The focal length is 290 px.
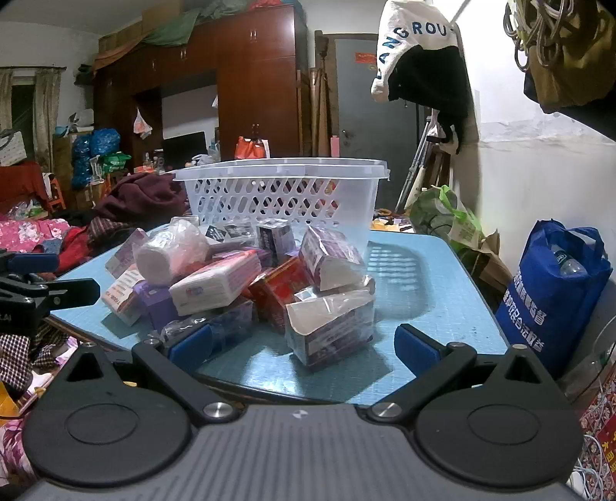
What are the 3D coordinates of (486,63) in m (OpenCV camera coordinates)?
(0.735, -0.786, 0.788)

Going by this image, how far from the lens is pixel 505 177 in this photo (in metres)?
0.815

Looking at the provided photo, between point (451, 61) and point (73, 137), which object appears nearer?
point (451, 61)

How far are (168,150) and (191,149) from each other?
344mm

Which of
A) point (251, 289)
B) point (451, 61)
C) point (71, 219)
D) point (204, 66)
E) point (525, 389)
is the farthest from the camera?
point (204, 66)

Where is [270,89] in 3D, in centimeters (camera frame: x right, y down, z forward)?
(-30.8, -149.2, 223.8)

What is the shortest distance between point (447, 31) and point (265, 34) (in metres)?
1.736

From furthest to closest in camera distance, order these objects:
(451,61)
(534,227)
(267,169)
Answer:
(451,61)
(534,227)
(267,169)

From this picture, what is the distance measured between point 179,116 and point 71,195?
65.71 inches

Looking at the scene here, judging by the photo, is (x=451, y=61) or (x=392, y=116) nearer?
(x=451, y=61)

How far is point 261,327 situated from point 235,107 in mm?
2626

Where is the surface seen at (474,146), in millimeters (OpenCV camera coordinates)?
(781, -510, 1087)

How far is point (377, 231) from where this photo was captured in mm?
506

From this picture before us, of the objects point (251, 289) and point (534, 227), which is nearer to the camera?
point (251, 289)

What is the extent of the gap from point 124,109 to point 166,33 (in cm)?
101.6

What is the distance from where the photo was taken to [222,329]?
0.213 meters

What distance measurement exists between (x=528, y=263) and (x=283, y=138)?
228.1cm

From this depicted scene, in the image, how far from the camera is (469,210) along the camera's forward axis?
116.9 cm

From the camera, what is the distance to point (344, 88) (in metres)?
2.402

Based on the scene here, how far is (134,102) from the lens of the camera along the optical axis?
2.516 metres

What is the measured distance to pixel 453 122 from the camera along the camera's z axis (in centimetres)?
114.4

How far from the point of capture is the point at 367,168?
289 millimetres

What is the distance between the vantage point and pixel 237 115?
7.811 feet
